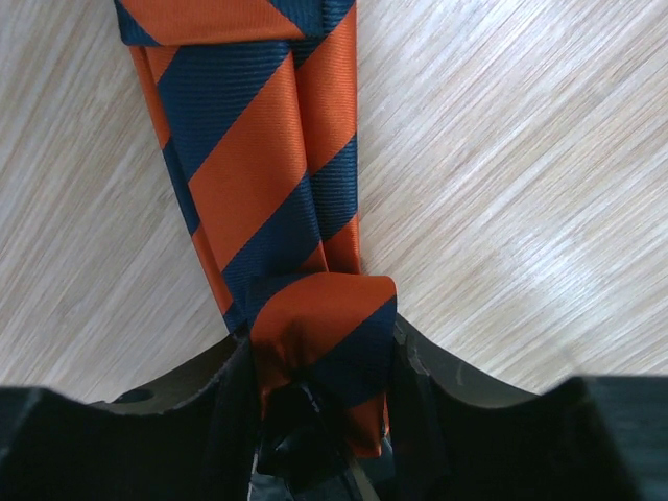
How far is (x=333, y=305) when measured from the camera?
107 mm

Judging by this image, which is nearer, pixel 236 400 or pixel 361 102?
pixel 236 400

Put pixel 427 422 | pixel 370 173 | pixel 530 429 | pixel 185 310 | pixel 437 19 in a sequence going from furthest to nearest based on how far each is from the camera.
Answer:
pixel 185 310
pixel 370 173
pixel 437 19
pixel 427 422
pixel 530 429

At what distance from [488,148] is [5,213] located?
0.15 meters

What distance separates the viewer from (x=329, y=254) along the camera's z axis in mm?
124

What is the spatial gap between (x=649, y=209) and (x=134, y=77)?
0.17 metres

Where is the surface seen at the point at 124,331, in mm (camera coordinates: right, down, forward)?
(-77, 29, 150)

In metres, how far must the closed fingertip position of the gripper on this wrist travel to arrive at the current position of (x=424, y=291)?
0.04

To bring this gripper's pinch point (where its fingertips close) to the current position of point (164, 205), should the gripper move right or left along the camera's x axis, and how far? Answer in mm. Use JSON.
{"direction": "left", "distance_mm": 48}

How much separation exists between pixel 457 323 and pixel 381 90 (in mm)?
98

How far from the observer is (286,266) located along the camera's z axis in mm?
119

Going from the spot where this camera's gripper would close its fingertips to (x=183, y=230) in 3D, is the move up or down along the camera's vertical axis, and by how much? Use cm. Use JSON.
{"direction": "up", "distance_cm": 2.5}

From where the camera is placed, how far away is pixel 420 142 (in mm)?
121

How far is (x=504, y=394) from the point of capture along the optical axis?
0.04 metres

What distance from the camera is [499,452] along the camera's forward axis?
44mm

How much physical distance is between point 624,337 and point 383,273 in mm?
122

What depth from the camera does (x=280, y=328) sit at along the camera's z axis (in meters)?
0.11

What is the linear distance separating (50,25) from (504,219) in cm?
13.9

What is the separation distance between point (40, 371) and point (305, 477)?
4.54 inches

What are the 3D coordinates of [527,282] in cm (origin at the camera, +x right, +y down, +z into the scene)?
(7.4, 1.1, 15.7)

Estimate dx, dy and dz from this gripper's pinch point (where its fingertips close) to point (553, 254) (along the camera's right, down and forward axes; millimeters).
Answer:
(84, -18, 1)

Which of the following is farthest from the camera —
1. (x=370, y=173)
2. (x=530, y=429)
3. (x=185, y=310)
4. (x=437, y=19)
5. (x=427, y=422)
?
(x=185, y=310)

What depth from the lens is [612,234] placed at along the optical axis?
0.15 meters

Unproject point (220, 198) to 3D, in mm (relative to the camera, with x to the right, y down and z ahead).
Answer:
(-30, -14, 109)

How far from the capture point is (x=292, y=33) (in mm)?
89

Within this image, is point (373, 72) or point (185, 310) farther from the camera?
point (185, 310)
